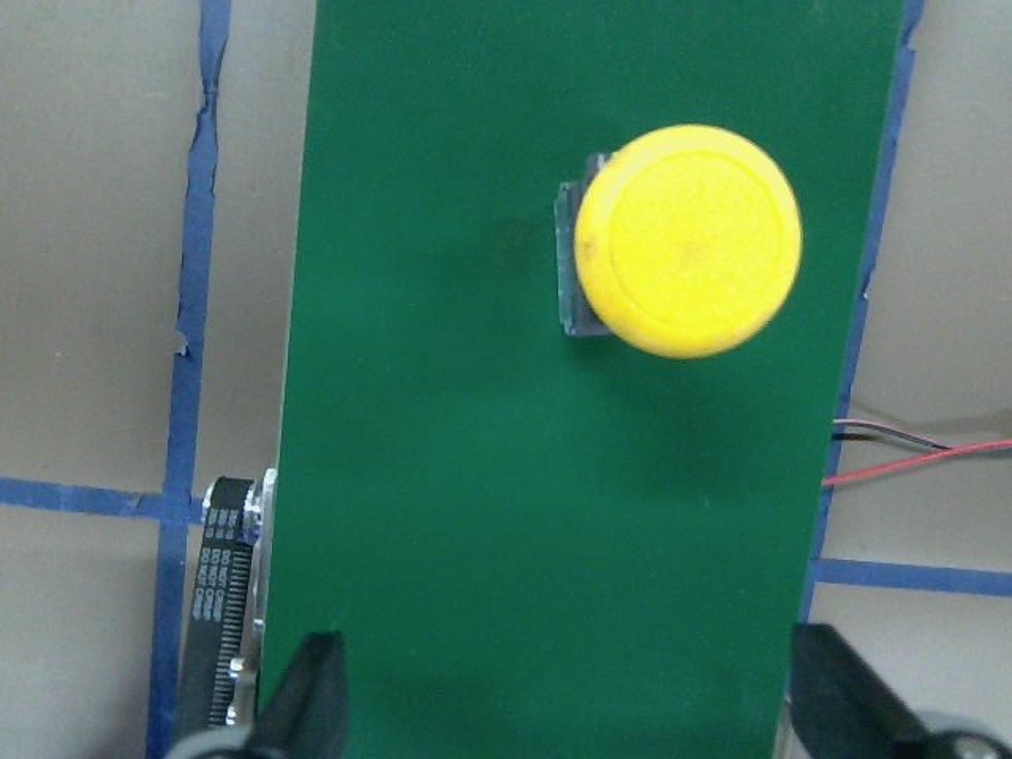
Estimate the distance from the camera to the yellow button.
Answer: Around 0.139 meters
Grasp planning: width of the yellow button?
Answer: Around 0.043 meters
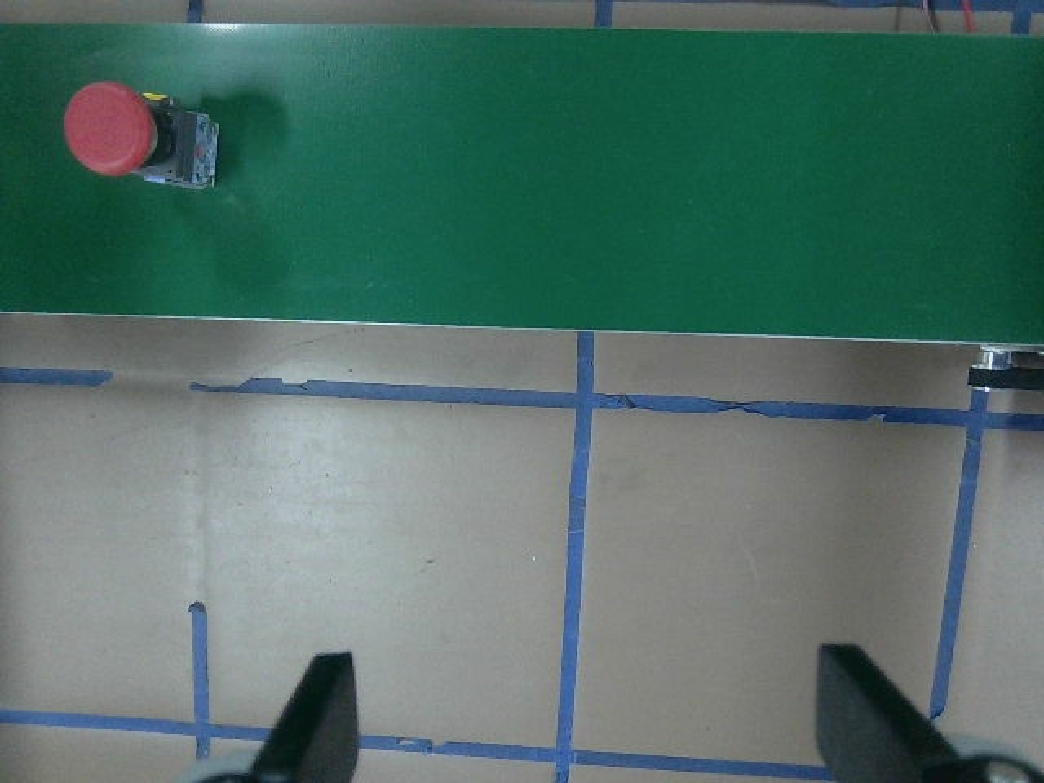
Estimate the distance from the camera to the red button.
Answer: Around 0.332 meters
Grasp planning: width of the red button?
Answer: Around 0.038 meters
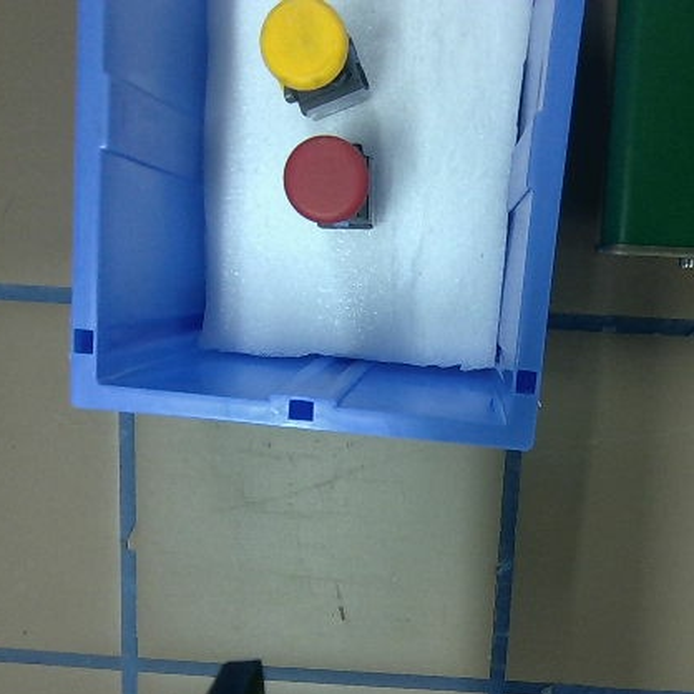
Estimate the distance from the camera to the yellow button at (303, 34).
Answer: Around 0.333 meters
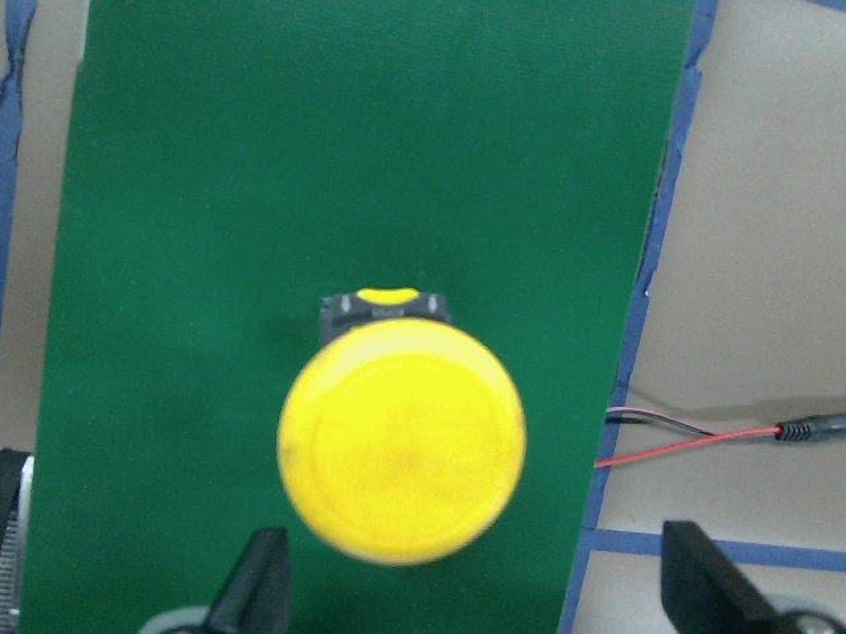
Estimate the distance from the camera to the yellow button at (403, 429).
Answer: Around 0.121 meters
